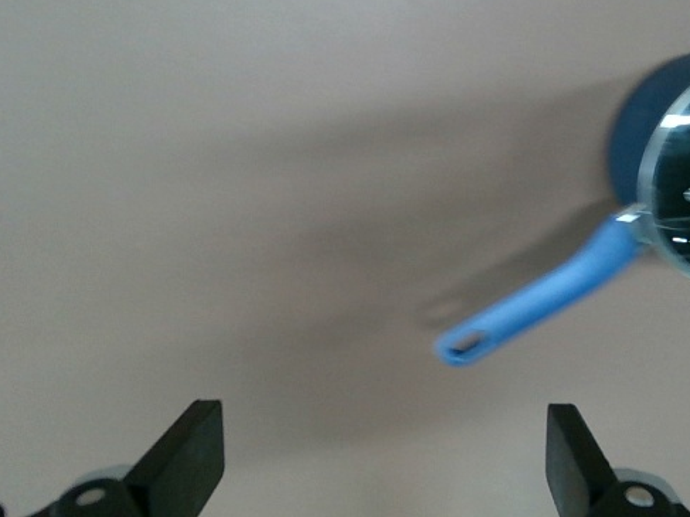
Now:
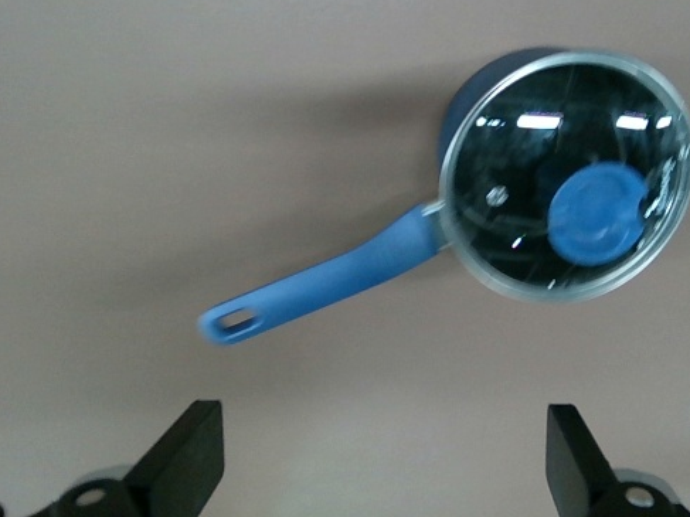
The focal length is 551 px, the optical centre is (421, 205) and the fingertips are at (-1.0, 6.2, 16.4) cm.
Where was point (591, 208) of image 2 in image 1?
out of view
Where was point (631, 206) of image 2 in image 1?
out of view
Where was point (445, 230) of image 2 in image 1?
[651, 233]
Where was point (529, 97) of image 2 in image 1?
out of view
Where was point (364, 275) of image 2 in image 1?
[579, 284]
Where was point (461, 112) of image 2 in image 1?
[641, 124]
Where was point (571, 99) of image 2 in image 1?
out of view
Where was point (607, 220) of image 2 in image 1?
out of view
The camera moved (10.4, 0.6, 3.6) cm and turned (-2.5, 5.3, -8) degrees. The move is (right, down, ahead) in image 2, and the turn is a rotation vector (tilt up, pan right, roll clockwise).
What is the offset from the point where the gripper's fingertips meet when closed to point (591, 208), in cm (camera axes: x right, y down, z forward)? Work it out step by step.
Match in image 1: out of view, so can't triangulate
Estimated depth ~ 32.2 cm
Right of the camera = (x - centre x) * depth / focal length = (591 - 421) * 32.2 / 551 = 9.9 cm
Down from the camera = (y - centre y) * depth / focal length = (208 - 205) * 32.2 / 551 = 0.2 cm
Offset = (right, down, depth) - fingertips = (9.9, 0.2, 32.2) - (-1.0, 6.2, 16.4) = (10.9, -6.0, 15.8) cm
Between the fingers? no
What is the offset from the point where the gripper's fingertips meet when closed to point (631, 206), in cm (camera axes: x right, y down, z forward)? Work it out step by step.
Match in image 1: out of view, so can't triangulate
Estimated depth ~ 32.3 cm
Right of the camera = (x - centre x) * depth / focal length = (631 - 421) * 32.3 / 551 = 12.3 cm
Down from the camera = (y - centre y) * depth / focal length = (206 - 205) * 32.3 / 551 = 0.1 cm
Offset = (right, down, depth) - fingertips = (12.3, 0.1, 32.3) - (-1.0, 6.2, 16.4) = (13.3, -6.1, 15.9) cm
Between the fingers? no
